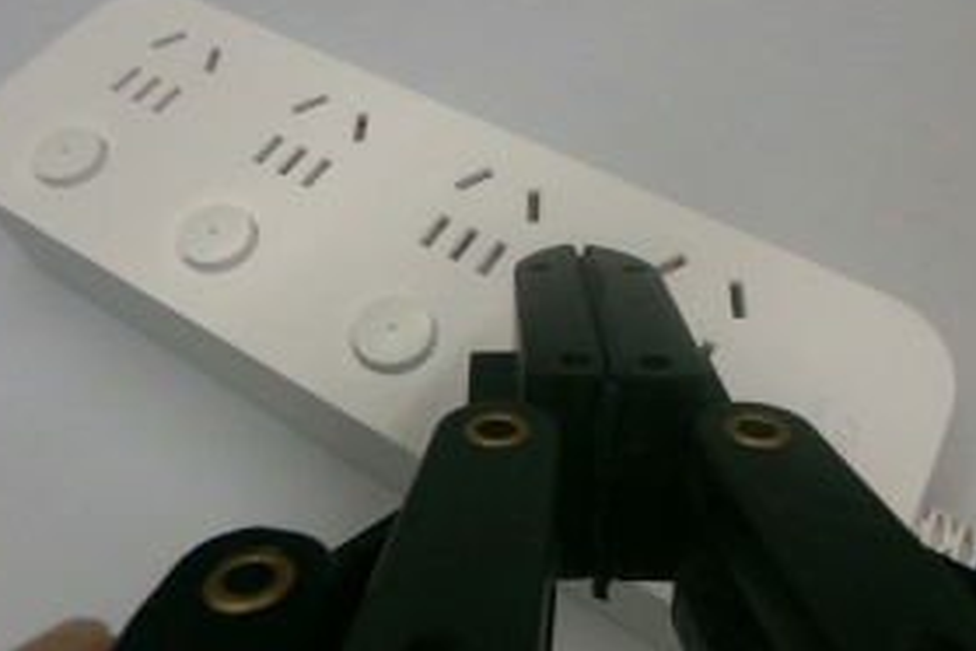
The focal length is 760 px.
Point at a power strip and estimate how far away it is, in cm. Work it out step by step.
Location: (285, 211)
Opposite edges: (372, 470), (514, 139)
Size in pixels = √((514 - 372)² + (470 - 139)²) = 360 px
True size ≈ 7.3 cm
Distance from the camera = focal length × true size / size in pixels = 760 × 7.3 / 360 = 15.4 cm
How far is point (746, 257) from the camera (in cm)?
14.2
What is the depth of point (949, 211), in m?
0.181
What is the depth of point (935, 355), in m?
0.130
